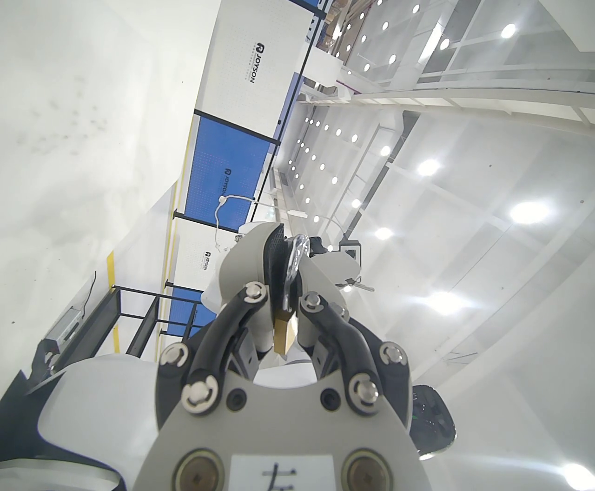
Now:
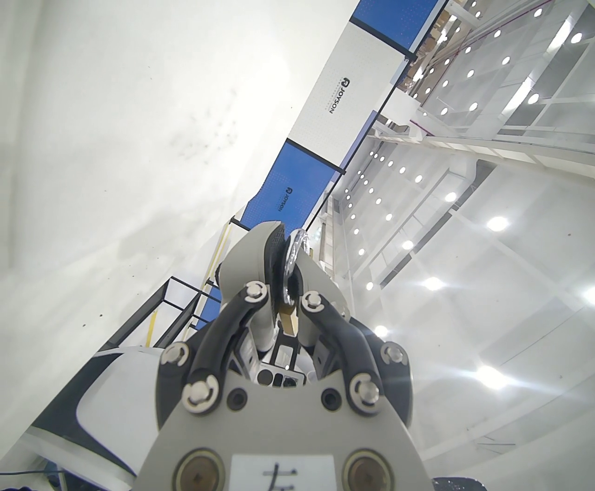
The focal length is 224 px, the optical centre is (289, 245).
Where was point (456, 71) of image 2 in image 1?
[372, 24]
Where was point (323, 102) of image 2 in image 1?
[242, 72]
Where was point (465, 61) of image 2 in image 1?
[378, 13]
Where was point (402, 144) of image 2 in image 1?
[333, 106]
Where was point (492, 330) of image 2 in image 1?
[439, 262]
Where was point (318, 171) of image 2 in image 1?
[253, 145]
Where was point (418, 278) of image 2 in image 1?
[370, 231]
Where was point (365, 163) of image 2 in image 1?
[302, 131]
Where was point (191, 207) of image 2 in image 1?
[78, 201]
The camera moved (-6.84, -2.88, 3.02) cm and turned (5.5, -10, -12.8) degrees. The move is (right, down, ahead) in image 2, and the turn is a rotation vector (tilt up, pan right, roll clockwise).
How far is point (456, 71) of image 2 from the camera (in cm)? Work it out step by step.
Match in image 1: (372, 24)
Lens distortion: too large to triangulate
Depth ≈ 650.4 cm
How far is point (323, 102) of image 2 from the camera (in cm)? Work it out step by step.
Match in image 1: (242, 72)
Lens distortion: too large to triangulate
Depth ≈ 252.0 cm
